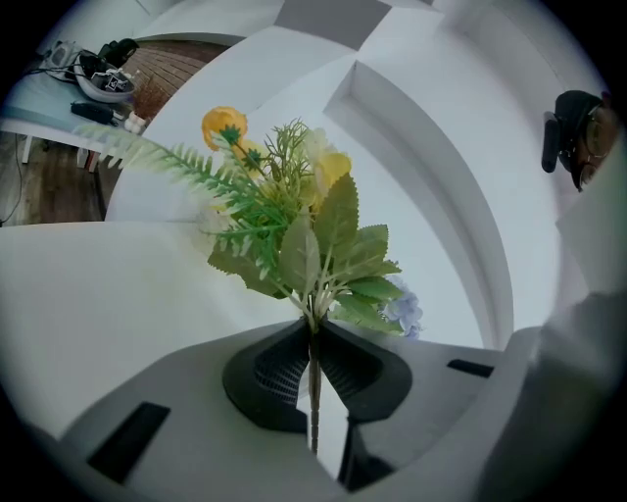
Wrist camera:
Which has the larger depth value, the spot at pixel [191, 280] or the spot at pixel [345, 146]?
The spot at pixel [345, 146]

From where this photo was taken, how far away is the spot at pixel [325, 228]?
10.1 cm

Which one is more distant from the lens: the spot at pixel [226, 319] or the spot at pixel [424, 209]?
The spot at pixel [424, 209]

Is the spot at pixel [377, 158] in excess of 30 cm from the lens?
Yes

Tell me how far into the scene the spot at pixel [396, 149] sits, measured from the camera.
43.7 cm

